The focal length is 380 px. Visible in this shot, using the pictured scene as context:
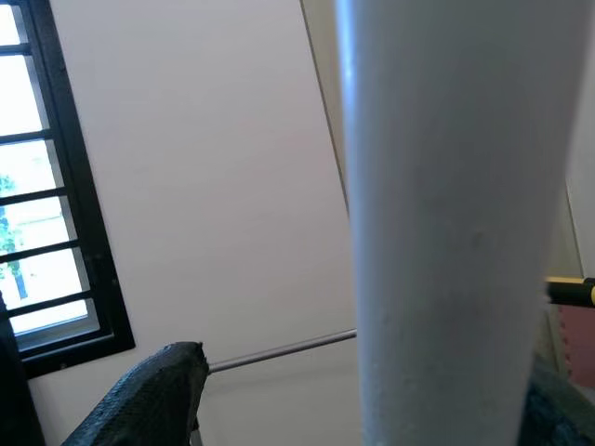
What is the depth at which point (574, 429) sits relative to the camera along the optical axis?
0.07m

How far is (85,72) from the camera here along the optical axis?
2.597 feet

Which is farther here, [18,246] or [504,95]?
[18,246]

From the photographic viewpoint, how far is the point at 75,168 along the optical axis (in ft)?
2.71

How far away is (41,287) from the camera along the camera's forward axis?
2.790 feet

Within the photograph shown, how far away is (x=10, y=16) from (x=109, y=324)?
72.4cm

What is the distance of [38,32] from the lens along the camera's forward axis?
31.32 inches

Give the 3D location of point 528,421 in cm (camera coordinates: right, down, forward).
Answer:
(4.1, 3.7, 6.8)

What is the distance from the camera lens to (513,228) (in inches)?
2.00

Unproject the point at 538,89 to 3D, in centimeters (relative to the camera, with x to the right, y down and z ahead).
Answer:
(2.9, -1.6, 4.6)

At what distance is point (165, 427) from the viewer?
0.07m

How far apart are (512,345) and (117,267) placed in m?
0.91

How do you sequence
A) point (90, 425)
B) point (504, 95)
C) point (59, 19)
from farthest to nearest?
1. point (59, 19)
2. point (90, 425)
3. point (504, 95)

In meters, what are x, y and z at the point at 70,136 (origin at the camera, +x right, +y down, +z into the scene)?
(-0.507, -0.182, 0.823)

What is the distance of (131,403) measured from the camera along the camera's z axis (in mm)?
69

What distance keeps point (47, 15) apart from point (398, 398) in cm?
103.1

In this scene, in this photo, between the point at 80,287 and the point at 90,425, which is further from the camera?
the point at 80,287

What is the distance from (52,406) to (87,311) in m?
0.22

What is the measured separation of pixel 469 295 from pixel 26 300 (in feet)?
3.39

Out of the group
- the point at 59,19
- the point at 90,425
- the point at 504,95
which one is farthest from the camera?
the point at 59,19

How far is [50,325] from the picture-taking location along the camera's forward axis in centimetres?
84.4

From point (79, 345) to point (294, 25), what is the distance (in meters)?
0.88

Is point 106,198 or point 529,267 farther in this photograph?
point 106,198
